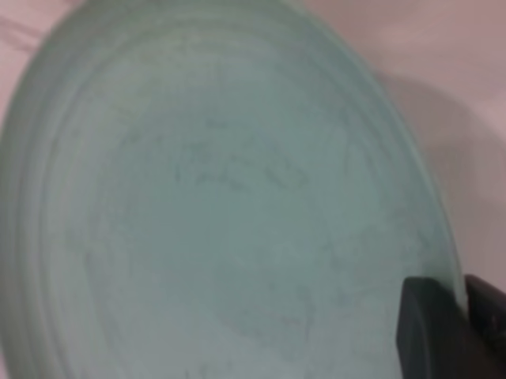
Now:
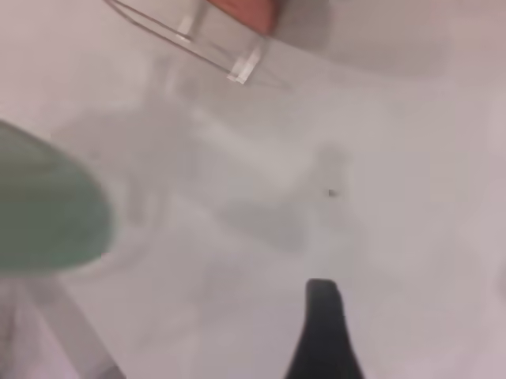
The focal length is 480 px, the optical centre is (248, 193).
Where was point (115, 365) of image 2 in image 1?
out of view
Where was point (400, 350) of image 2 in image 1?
out of view
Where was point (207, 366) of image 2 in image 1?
out of view
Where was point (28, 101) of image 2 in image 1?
out of view
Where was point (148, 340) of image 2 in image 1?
out of view
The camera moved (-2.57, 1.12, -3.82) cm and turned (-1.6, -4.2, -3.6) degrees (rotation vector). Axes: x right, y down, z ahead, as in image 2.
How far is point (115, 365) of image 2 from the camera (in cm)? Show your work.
Same point in image 1: out of view, so can't triangulate
Estimated depth ≈ 43.8 cm
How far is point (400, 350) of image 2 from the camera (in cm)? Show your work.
Same point in image 1: out of view, so can't triangulate
Estimated depth ≈ 28.0 cm
